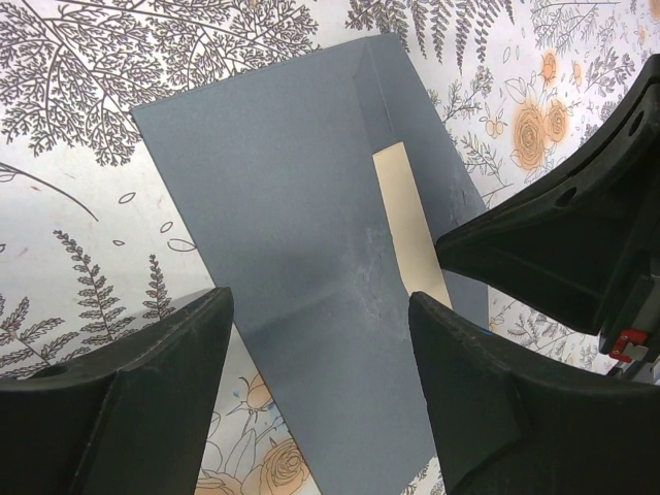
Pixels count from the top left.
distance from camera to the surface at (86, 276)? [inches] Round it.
5 inches.
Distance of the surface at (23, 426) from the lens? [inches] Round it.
2 inches.
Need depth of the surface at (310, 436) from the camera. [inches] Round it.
7 inches.
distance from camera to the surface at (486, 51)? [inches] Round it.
9 inches.
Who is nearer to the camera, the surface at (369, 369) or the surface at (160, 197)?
The surface at (160, 197).
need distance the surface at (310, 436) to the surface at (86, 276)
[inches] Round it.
5 inches.
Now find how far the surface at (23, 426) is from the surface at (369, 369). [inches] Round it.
6 inches.
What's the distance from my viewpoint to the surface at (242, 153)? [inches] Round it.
6 inches.
